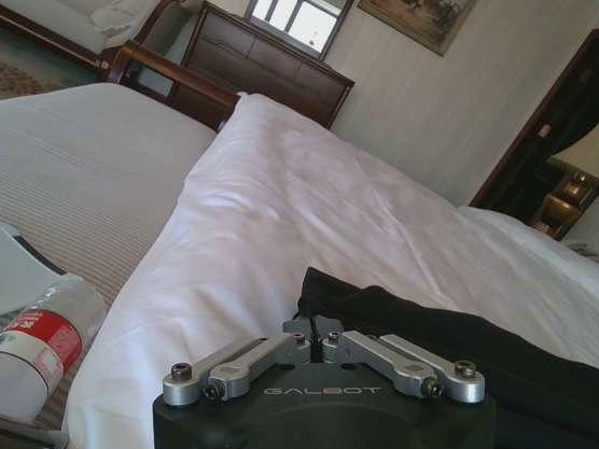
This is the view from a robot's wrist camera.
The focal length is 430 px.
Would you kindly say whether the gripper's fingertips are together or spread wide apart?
Close together

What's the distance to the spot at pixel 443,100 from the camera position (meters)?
3.58 meters

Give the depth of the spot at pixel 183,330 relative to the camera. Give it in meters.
0.27 meters

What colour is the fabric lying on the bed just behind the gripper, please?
Black

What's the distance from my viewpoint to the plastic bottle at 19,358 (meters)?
0.31 meters

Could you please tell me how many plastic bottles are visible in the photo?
There is one plastic bottle visible.

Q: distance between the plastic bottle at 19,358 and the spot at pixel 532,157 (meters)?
4.03 meters

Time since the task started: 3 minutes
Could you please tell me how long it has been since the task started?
It has been 3 minutes since the task started.

